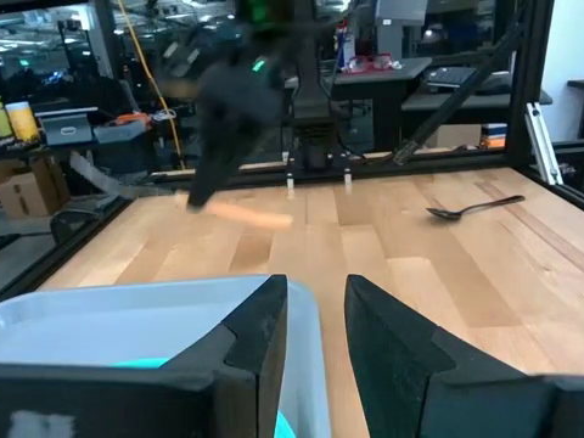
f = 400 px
Ranking the spot at pixel (313, 230) and the spot at pixel (386, 276) by depth, the farther comes out as the spot at pixel (313, 230).
Ranking the spot at pixel (140, 155) and the spot at pixel (404, 331) by depth, the farther comes out as the spot at pixel (140, 155).
Ranking the spot at pixel (94, 219) and the spot at pixel (389, 341) by depth, the farther comes out as the spot at pixel (94, 219).
